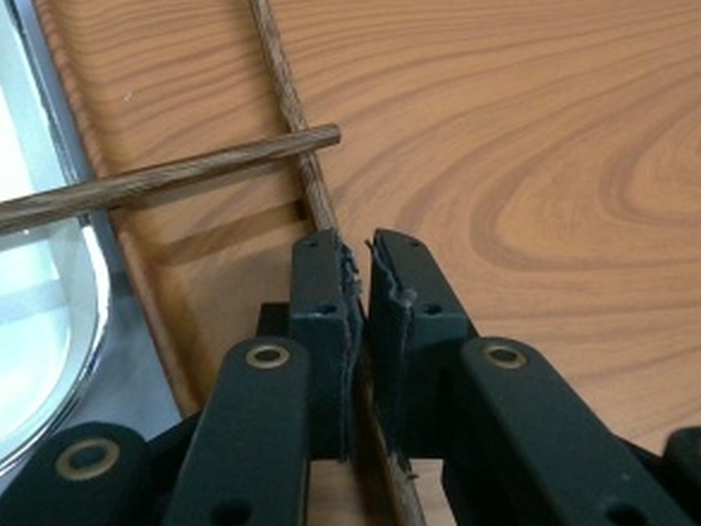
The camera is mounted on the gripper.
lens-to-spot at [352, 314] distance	9.0 centimeters
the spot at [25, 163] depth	10.7 centimeters
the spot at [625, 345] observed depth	13.4 centimeters
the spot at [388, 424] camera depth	8.6 centimeters
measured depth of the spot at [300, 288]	8.2 centimeters
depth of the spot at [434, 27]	15.8 centimeters
